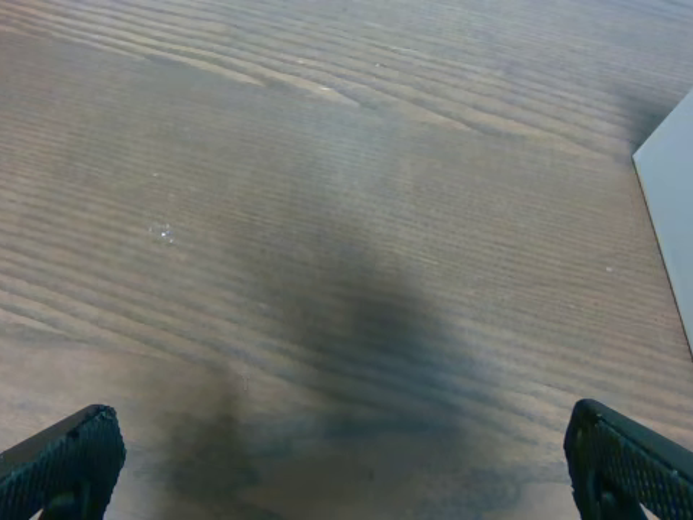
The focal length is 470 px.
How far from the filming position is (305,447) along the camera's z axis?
182 millimetres

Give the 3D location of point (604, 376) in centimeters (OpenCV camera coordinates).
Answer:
(11.6, 5.2, 21.4)

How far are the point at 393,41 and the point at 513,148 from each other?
11.9 cm

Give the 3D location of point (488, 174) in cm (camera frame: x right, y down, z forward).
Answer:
(8.2, -5.0, 27.3)

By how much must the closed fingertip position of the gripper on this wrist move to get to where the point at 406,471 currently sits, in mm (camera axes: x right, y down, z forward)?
(27, 48, 87)

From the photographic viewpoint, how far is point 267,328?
0.206m

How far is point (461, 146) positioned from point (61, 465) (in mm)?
258

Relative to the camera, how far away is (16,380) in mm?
180

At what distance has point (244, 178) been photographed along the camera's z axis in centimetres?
24.9

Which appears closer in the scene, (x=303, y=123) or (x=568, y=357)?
(x=568, y=357)

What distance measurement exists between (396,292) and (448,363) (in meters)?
0.040

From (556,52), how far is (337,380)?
0.983ft

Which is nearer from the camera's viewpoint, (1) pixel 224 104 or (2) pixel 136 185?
(2) pixel 136 185

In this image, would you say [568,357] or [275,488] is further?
[568,357]

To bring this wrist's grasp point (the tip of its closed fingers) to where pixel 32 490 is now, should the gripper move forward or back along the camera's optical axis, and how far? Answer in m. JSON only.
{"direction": "back", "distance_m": 0.028}

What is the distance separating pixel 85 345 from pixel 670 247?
28.8 cm

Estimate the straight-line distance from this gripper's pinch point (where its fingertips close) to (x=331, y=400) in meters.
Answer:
0.100

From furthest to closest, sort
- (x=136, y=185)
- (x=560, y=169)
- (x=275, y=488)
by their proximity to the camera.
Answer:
1. (x=560, y=169)
2. (x=136, y=185)
3. (x=275, y=488)

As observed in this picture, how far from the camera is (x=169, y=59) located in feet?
0.962

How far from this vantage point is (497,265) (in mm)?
239

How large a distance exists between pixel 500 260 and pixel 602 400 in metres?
0.078

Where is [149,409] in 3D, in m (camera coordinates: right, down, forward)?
(-0.078, 0.059, 0.181)

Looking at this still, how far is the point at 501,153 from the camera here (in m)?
0.283

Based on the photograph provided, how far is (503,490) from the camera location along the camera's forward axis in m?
0.183

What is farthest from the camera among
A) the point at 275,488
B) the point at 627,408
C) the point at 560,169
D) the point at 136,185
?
the point at 560,169

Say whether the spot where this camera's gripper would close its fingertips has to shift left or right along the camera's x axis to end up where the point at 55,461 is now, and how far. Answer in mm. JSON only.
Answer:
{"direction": "left", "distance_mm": 42}

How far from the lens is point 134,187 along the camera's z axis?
23.7cm
